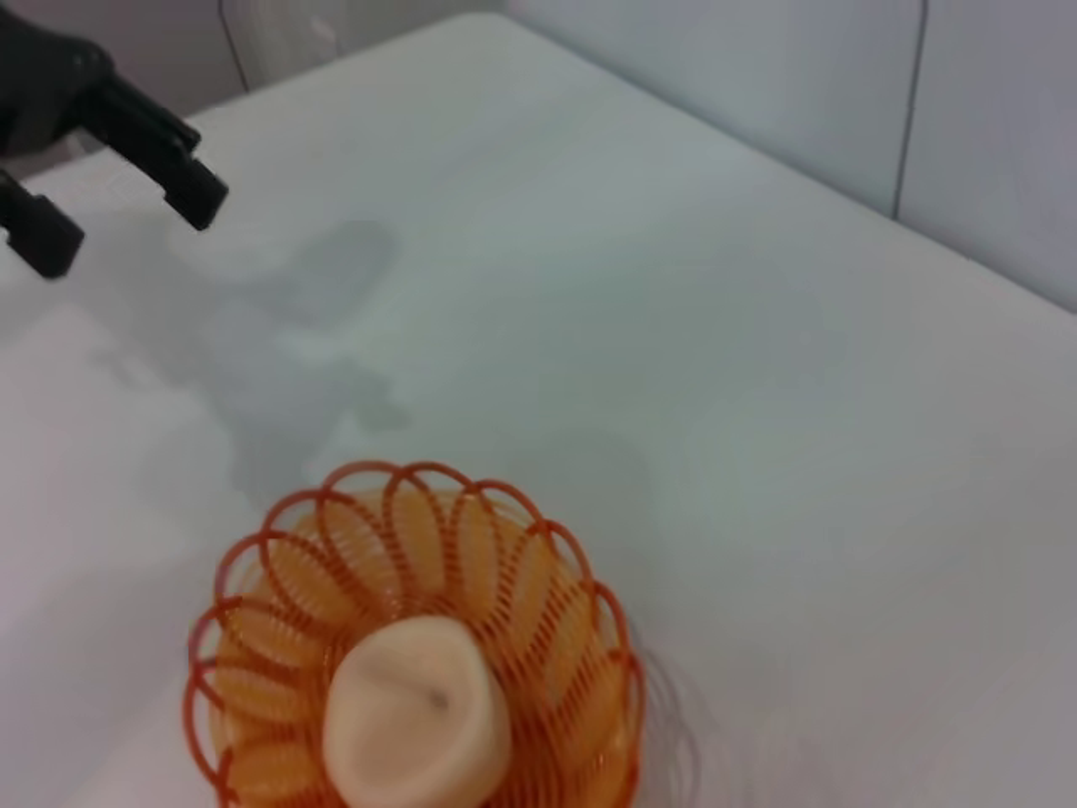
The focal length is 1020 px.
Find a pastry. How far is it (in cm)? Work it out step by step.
Pixel: (416, 712)
Opposite edges: (325, 712), (509, 712)
Apparent span = 509 - 325 = 184 px
True span ~ 5.7 cm
Distance = focal length * true span / apparent span = 1020 * 5.7 / 184 = 31.6 cm
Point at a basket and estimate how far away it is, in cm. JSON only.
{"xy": [322, 564], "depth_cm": 37.8}
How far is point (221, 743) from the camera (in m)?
0.314
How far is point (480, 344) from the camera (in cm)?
51.6
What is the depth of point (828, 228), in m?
0.557
